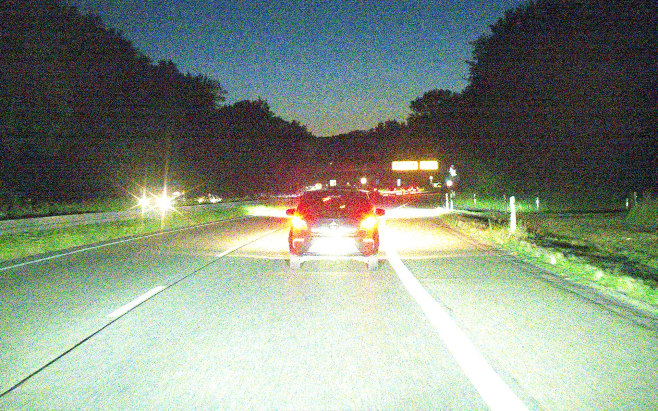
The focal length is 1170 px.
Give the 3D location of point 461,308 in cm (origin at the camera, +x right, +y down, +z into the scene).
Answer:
(174, 138, 1521)

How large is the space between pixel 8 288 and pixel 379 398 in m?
10.7

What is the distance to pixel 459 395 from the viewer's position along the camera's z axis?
8.82 m

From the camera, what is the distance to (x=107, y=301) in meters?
15.8

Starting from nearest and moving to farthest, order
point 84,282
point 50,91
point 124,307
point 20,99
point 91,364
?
1. point 91,364
2. point 124,307
3. point 84,282
4. point 20,99
5. point 50,91

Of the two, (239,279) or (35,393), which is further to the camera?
(239,279)

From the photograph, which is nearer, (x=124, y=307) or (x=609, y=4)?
(x=124, y=307)

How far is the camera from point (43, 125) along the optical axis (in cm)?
7761

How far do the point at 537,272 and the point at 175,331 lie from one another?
10.8m

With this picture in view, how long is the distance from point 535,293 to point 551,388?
8.41 metres

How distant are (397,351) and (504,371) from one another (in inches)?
59.3

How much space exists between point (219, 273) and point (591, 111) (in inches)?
2340

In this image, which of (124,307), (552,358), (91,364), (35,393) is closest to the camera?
(35,393)

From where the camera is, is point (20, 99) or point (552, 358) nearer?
point (552, 358)

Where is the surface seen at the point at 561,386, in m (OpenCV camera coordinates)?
(1.86, 1.46, 9.29)

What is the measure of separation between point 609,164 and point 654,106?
10.1 m

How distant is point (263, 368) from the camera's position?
10103 millimetres

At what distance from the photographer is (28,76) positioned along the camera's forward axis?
75.1 m

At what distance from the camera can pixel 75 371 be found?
9.82 meters

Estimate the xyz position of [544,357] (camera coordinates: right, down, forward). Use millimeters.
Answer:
(2011, 1441, 10872)

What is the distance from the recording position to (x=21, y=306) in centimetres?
1525

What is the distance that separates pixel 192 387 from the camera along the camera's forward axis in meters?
9.18

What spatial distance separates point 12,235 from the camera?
24991 millimetres
